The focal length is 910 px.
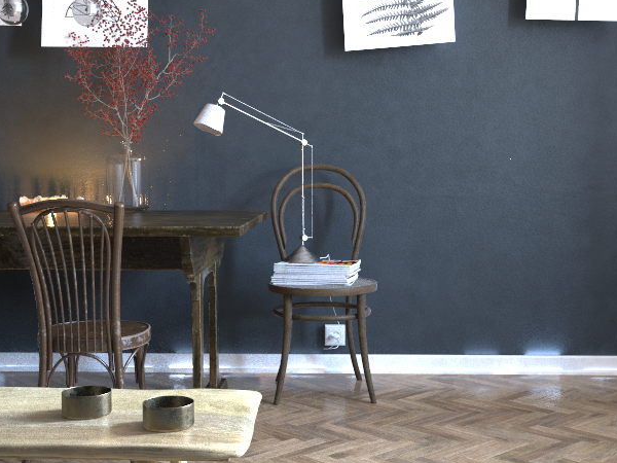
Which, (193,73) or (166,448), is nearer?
(166,448)

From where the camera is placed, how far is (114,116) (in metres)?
4.02

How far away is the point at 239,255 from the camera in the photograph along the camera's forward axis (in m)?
4.05

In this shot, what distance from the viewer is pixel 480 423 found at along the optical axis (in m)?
3.23

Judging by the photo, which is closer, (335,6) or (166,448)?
(166,448)

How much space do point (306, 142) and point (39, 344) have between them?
1436 millimetres

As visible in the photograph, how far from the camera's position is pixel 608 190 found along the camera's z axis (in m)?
3.96

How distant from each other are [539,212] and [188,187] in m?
1.54

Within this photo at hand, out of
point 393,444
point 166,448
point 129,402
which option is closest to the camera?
point 166,448

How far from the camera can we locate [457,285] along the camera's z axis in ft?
13.2

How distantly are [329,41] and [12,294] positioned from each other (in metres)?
1.80

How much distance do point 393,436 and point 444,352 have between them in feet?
3.39

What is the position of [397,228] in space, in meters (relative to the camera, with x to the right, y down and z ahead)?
(0.39, -0.01, 4.01)

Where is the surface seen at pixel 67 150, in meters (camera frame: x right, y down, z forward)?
(-1.07, -0.36, 4.04)

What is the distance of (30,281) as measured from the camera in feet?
13.4

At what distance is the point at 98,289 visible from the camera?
160 inches

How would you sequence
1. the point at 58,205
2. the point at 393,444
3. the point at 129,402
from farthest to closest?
the point at 393,444 > the point at 58,205 > the point at 129,402

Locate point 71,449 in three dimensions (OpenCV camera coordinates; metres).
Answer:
(-0.30, 0.28, 1.17)

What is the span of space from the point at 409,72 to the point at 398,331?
1.14m

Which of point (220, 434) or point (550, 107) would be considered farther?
point (550, 107)

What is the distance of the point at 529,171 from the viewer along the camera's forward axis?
3971 millimetres

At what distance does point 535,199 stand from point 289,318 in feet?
4.14

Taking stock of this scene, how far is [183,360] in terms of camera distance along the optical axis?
4.06m
